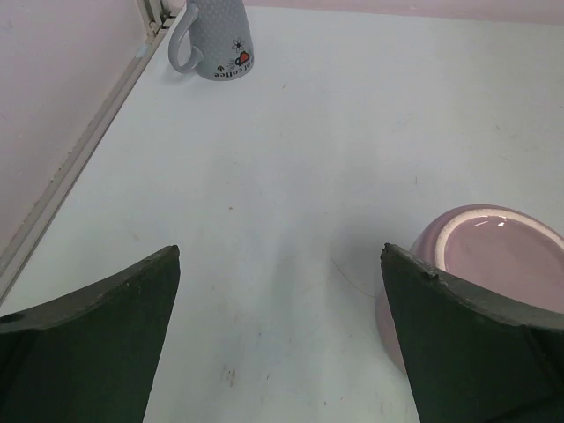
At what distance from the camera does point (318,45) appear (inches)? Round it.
Roughly 16 inches.

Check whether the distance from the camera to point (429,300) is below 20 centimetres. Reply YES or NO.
YES.

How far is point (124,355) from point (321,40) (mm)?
It comes to 421 millimetres.

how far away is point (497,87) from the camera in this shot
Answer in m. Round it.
Depth: 0.37 metres.

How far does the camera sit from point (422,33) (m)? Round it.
Maybe 0.43 metres.

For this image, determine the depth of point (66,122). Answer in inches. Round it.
14 inches.

